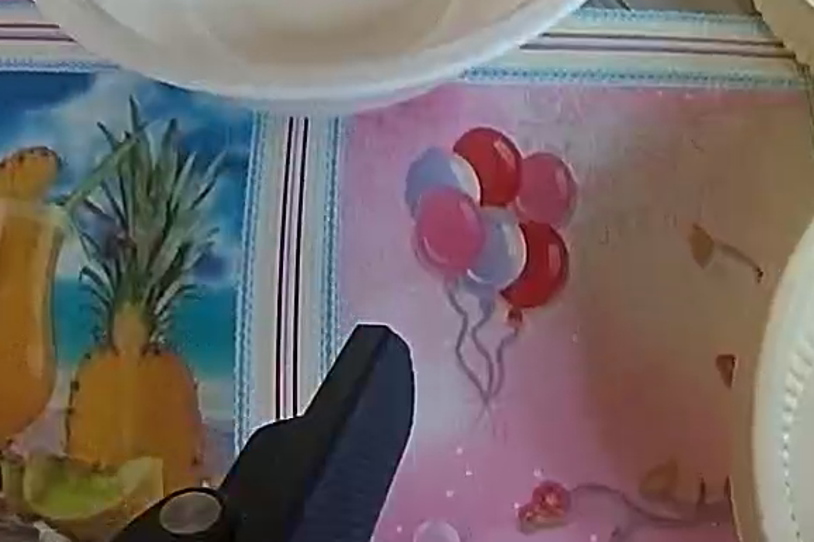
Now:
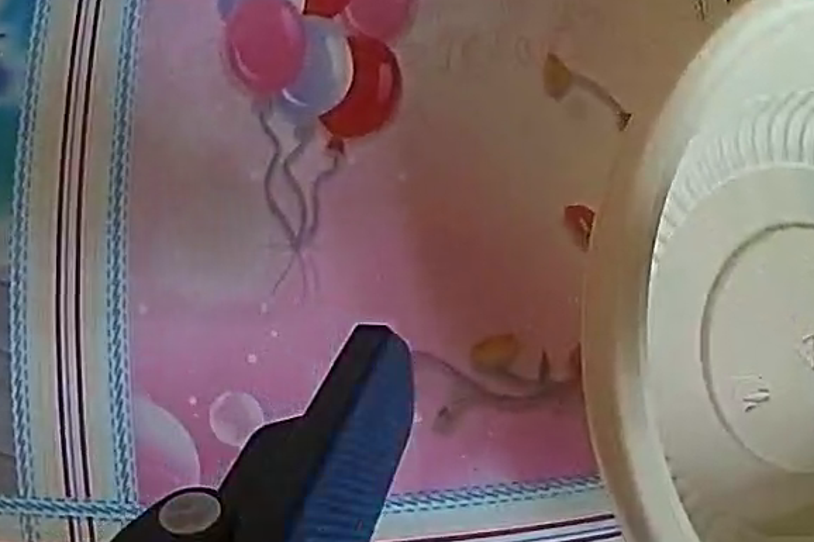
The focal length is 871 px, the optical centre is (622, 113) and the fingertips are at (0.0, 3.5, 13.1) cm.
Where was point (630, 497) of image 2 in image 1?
out of view
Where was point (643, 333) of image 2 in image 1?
[781, 456]
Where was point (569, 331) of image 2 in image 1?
[722, 460]
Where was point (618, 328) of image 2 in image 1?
[759, 452]
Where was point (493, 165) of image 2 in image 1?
[651, 324]
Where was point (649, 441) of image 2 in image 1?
out of view
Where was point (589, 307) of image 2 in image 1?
[736, 437]
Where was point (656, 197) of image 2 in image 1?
[788, 339]
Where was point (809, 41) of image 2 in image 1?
out of view
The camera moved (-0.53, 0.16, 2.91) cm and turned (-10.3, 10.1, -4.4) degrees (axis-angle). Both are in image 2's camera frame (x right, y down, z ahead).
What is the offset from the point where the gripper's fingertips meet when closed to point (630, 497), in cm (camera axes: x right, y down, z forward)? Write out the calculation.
Same point in image 1: out of view, so can't triangulate
Estimated depth ≈ 11.2 cm
Right of the camera ≈ 0.1 cm
Down from the camera ≈ 5.3 cm
From the fingertips = (right, down, depth) - fingertips = (0.1, 5.3, 11.2) - (0.0, 3.5, 13.1) = (0.1, 1.8, -1.9) cm
If I closed now, would that point be between the fingertips? maybe
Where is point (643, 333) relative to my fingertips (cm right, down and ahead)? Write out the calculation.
Same point in image 1: (781, 456)
Lens distortion: too large to triangulate
Estimated depth ≈ 12.0 cm
Right of the camera = (x - centre x) × depth / focal length = (643 - 622) × 12.0 / 871 = 0.3 cm
Down from the camera = (y - centre y) × depth / focal length = (333 - 113) × 12.0 / 871 = 3.0 cm
From the fingertips = (right, down, depth) - fingertips = (0.3, 3.0, 12.0) - (0.0, 3.5, 13.1) = (0.3, -0.5, -1.1) cm
If I closed now, would that point be between the fingertips? yes
